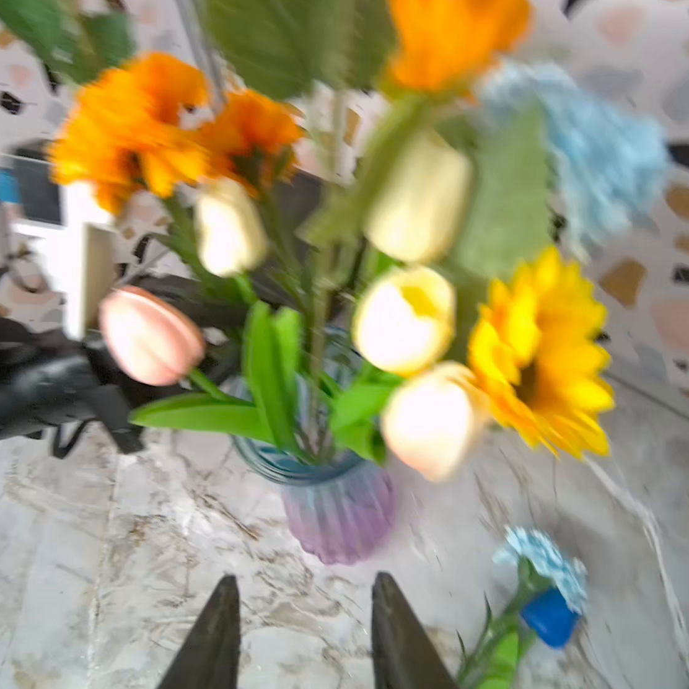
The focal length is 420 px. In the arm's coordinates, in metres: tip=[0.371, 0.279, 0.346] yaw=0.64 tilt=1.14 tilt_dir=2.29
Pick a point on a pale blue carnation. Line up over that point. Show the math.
Pale blue carnation: pixel (606, 145)
Where the gripper would land: (371, 680)
Offset right in the image ~ 0.098 m
Offset up in the image ~ 0.112 m
Image right, in the arm's axes = (cos(yaw), sin(yaw)) = (cos(0.64), sin(0.64)) = (0.802, 0.597)
Image up, in the arm's axes = (-sin(yaw), cos(yaw)) = (-0.597, 0.802)
Move = offset right * image right + offset up * image up = 0.098 * (0.802, 0.597) + 0.112 * (-0.597, 0.802) = (0.012, 0.148) m
Goal = tip + move = (0.371, 0.279) + (0.012, 0.148) = (0.383, 0.427) m
Distance to move = sqrt(0.012**2 + 0.148**2) = 0.148 m
Lined up already (within 0.02 m)? 0.148 >= 0.02, so no
